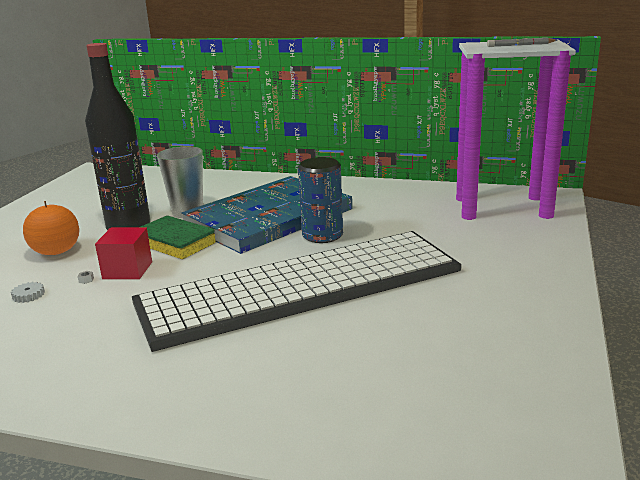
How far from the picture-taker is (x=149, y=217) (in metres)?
1.168

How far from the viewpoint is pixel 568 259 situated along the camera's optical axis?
0.972 meters

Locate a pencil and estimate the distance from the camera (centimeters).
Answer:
(519, 42), 104.5 centimeters

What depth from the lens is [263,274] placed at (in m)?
0.936

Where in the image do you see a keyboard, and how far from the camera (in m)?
(286, 288), 0.896 m

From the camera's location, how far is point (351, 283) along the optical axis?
0.900 m

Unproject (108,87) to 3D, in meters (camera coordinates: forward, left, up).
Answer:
(1.062, 0.331, 0.239)

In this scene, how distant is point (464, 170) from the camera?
1.091 meters

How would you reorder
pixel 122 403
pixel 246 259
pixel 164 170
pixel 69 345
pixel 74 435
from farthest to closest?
pixel 164 170 > pixel 246 259 > pixel 69 345 > pixel 122 403 > pixel 74 435

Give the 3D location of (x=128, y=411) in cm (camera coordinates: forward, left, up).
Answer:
(70.4, 19.9, -17.8)

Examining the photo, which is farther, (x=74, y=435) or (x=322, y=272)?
(x=322, y=272)

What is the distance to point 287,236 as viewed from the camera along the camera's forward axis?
3.578 feet

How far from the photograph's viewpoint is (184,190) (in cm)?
115.5

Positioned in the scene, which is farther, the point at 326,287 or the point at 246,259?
the point at 246,259

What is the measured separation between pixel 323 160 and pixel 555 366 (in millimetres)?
474

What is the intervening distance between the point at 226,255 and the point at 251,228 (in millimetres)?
62

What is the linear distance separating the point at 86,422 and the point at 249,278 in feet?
1.002

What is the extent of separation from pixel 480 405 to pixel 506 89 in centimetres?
79.4

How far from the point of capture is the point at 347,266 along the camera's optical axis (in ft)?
3.104
